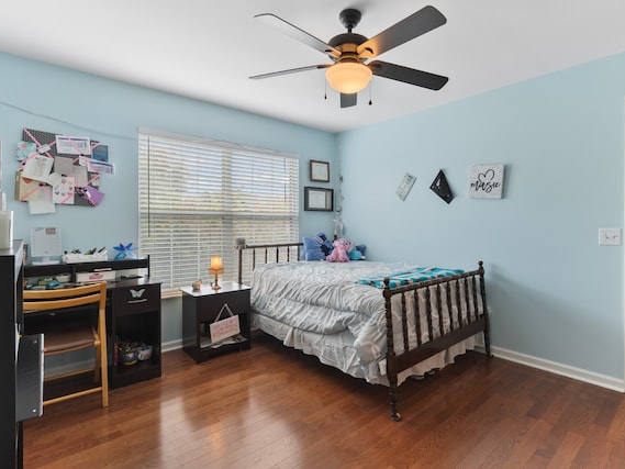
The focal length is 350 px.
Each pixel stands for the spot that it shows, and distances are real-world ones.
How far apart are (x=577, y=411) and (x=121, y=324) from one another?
10.9 feet

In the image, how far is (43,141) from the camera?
2.63 m

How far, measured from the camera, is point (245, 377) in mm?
2679

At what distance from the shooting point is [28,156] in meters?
2.57

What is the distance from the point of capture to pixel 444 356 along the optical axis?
2576 mm

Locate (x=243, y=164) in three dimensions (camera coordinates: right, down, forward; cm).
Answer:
(-73, -75, 373)

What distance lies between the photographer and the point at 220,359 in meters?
3.01

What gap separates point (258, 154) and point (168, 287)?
166cm

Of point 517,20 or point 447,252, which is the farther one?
point 447,252

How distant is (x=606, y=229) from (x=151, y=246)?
3629 millimetres

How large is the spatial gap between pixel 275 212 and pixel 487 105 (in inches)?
93.9

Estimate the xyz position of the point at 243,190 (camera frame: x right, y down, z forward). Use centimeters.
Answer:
(-74, -47, 375)

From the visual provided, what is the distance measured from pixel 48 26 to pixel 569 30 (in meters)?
3.16

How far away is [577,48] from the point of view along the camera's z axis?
2.28m

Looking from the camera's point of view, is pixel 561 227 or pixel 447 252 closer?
pixel 561 227

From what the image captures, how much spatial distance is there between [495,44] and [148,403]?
3253mm

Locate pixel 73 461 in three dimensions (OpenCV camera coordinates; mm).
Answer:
(-1170, 1114, 1746)

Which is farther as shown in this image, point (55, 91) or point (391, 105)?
point (391, 105)

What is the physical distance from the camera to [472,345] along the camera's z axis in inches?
113

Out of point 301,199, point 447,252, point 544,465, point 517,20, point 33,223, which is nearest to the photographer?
point 544,465

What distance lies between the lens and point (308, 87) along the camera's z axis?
2.97m

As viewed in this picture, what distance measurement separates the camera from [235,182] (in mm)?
3675

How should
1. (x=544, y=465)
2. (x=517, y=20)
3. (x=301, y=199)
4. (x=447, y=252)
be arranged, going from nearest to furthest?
(x=544, y=465), (x=517, y=20), (x=447, y=252), (x=301, y=199)
